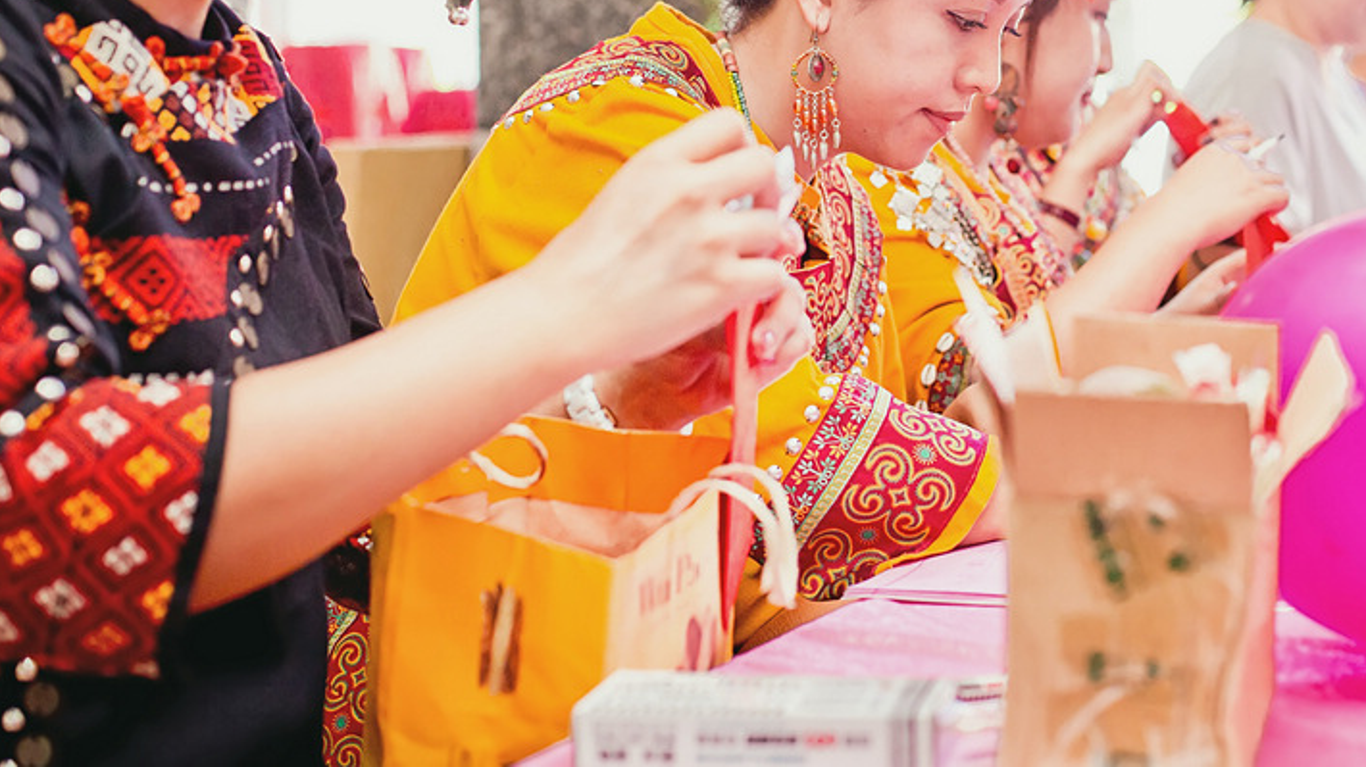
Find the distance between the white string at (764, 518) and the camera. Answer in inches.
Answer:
I'd estimate 50 inches.
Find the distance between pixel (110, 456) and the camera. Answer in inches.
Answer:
I'd estimate 44 inches.
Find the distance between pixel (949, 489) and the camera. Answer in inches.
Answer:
I'd estimate 65 inches.
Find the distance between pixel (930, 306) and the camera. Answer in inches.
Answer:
I'd estimate 86 inches.
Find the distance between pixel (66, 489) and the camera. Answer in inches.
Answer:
I'd estimate 44 inches.
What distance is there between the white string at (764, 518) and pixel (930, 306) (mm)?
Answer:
approx 934 millimetres
